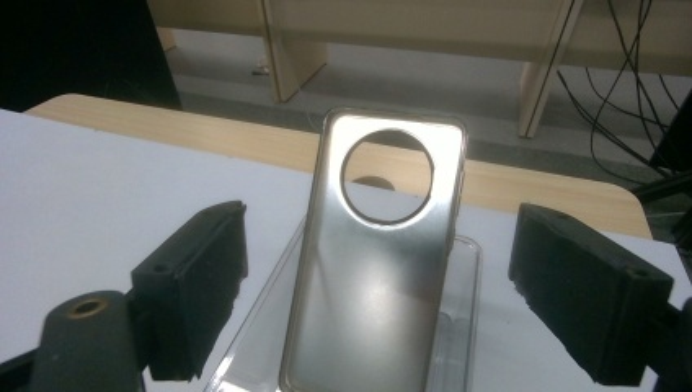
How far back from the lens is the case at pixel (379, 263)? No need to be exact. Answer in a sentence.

The case at pixel (379, 263) has a depth from the camera of 8 inches.

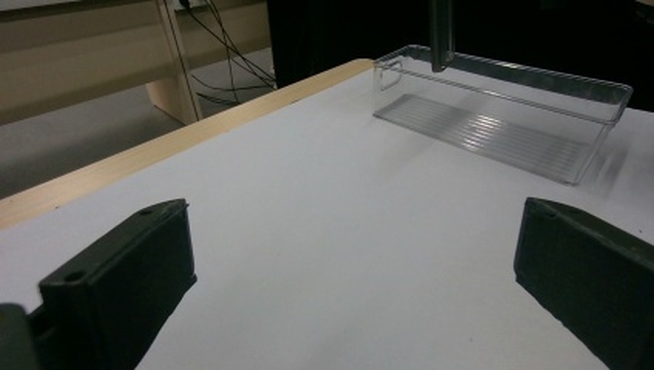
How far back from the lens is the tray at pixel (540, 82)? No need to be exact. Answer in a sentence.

The tray at pixel (540, 82) has a depth from the camera of 15 inches.

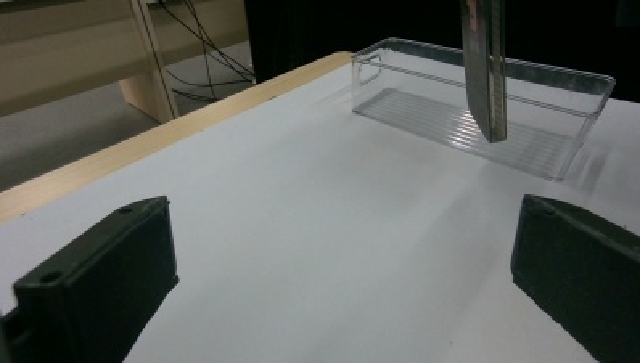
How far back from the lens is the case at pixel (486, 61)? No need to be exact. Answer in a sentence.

The case at pixel (486, 61) has a depth from the camera of 9 inches.

